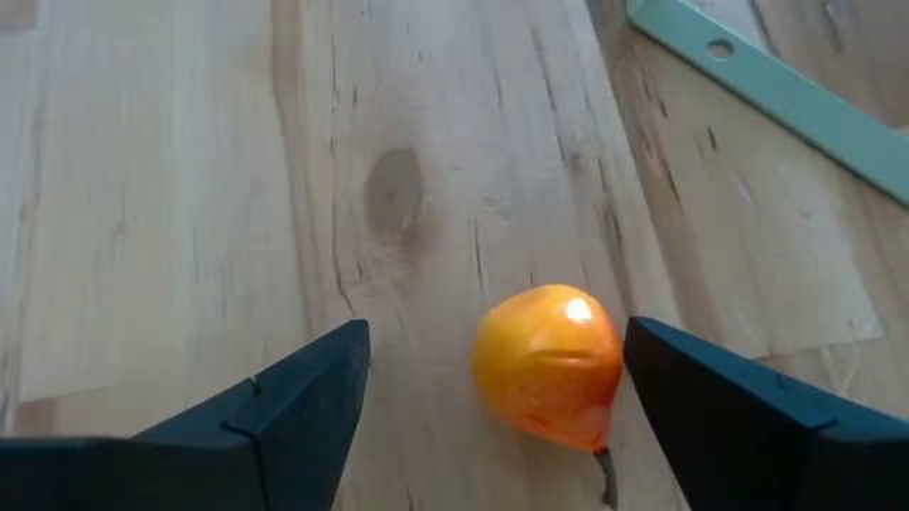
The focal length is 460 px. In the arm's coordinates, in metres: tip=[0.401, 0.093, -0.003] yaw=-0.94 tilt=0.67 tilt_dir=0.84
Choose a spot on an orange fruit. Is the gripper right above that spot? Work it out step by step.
Orange fruit: at (550, 364)
Where the gripper would land: (508, 333)
Offset right in the picture ≈ 0.009 m
Offset up in the picture ≈ -0.009 m
Picture right, in the arm's axes = (cos(yaw), sin(yaw)) = (cos(-0.94), sin(-0.94)) = (0.590, -0.808)
Picture up, in the arm's axes = (-sin(yaw), cos(yaw)) = (0.808, 0.590)
Move = offset right × picture right + offset up × picture up = 0.009 × (0.590, -0.808) + (-0.009) × (0.808, 0.590) = (-0.002, -0.013) m
Target = tip + move = (0.401, 0.093) + (-0.002, -0.013) = (0.399, 0.080) m
Distance to move = √((-0.002)² + (-0.013)²) = 0.013 m
Lined up (within 0.02 m)? 0.013 < 0.02, so yes
